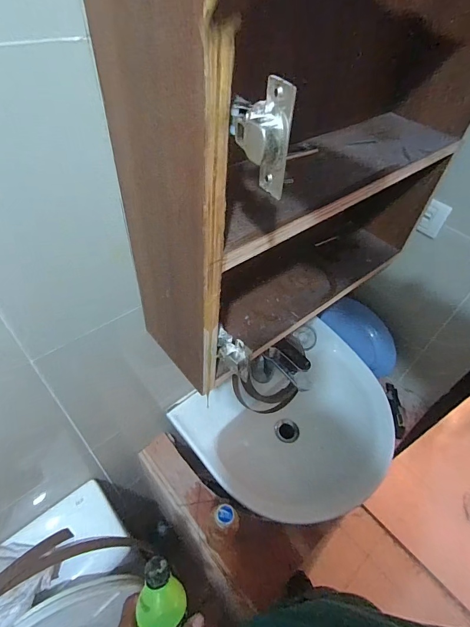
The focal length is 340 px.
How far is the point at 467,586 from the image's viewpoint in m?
1.223

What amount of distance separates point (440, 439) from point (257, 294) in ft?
4.697

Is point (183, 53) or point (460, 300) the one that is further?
point (460, 300)

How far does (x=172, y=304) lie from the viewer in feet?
1.285

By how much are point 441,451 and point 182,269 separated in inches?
64.69

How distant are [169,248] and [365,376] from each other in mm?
683

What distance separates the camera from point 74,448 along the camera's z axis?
0.739m

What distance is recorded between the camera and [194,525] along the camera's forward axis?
0.696 meters

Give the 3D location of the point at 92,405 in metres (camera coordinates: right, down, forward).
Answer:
(-0.315, 0.204, 0.762)

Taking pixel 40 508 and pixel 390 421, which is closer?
pixel 40 508

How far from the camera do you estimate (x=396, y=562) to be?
1269 mm

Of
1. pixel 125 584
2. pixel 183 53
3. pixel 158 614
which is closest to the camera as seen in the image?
pixel 183 53

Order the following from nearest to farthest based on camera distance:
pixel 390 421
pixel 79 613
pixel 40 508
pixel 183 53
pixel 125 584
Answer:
1. pixel 183 53
2. pixel 79 613
3. pixel 125 584
4. pixel 40 508
5. pixel 390 421

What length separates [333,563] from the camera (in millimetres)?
1211

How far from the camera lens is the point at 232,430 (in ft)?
2.737

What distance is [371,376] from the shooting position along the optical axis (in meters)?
0.841

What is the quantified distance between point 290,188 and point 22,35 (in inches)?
10.62

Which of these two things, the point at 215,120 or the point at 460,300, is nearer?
the point at 215,120

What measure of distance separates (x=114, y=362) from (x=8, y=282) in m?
0.455

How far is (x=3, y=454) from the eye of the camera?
659 mm

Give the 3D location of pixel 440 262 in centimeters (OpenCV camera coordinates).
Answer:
(42.5, -10.5, 70.9)

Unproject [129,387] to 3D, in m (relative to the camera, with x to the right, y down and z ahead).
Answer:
(-0.248, 0.173, 0.805)

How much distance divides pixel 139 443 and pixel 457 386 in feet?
2.508
